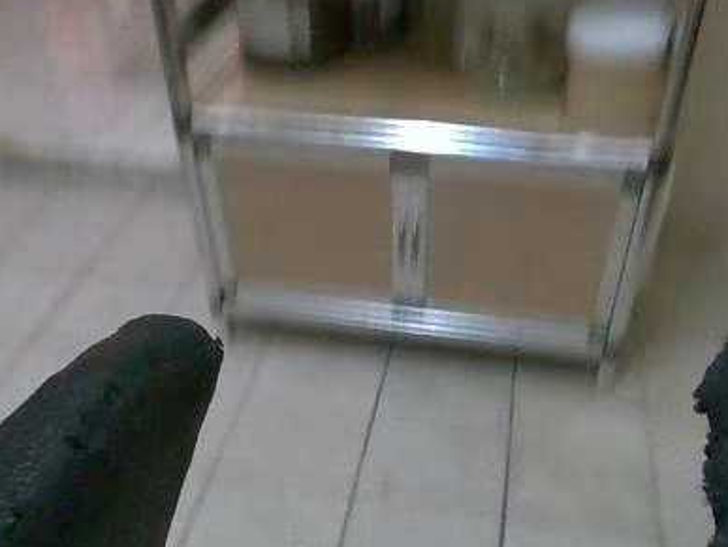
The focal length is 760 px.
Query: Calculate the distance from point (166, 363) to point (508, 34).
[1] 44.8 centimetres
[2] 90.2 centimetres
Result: 2
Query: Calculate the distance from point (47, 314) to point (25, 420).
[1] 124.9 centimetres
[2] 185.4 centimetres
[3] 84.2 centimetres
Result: 1
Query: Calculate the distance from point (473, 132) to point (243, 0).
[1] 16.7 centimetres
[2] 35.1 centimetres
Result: 2
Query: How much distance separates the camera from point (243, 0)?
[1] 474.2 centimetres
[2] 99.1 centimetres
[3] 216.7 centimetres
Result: 2
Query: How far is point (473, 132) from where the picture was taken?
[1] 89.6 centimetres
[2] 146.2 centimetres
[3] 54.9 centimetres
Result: 1
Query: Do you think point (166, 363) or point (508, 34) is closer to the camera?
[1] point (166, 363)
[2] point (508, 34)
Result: 1
